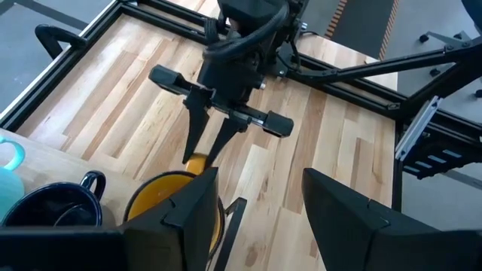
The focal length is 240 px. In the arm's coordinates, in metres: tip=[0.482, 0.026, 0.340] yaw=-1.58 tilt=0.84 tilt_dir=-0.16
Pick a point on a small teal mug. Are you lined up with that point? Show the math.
Small teal mug: pixel (12, 189)
Where the gripper would land, going straight down: (216, 242)
Gap right in the picture ≈ -0.286 m
Gap up in the picture ≈ 0.057 m
Picture right, in the arm's axes = (cos(yaw), sin(yaw)) = (cos(-1.58), sin(-1.58)) = (-0.009, -1.000)
Picture up, in the arm's axes = (-sin(yaw), cos(yaw)) = (1.000, -0.009)
Move = gap right * picture right + gap up * picture up = -0.286 * (-0.009, -1.000) + 0.057 * (1.000, -0.009) = (0.060, 0.285) m
Target = tip + move = (0.482, 0.026) + (0.060, 0.285) = (0.542, 0.311) m
Distance to move = sqrt(0.060^2 + 0.285^2) = 0.291 m
Lined up (within 0.02 m)? 0.291 >= 0.02, so no
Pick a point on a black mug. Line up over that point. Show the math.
Black mug: pixel (62, 204)
Where the gripper would land, going straight down: (216, 242)
Gap right in the picture ≈ -0.198 m
Gap up in the picture ≈ 0.032 m
Picture right, in the arm's axes = (cos(yaw), sin(yaw)) = (cos(-1.58), sin(-1.58)) = (-0.009, -1.000)
Picture up, in the arm's axes = (-sin(yaw), cos(yaw)) = (1.000, -0.009)
Move = gap right * picture right + gap up * picture up = -0.198 * (-0.009, -1.000) + 0.032 * (1.000, -0.009) = (0.034, 0.198) m
Target = tip + move = (0.482, 0.026) + (0.034, 0.198) = (0.516, 0.224) m
Distance to move = sqrt(0.034^2 + 0.198^2) = 0.201 m
Already lined up (within 0.02 m)? 0.201 >= 0.02, so no
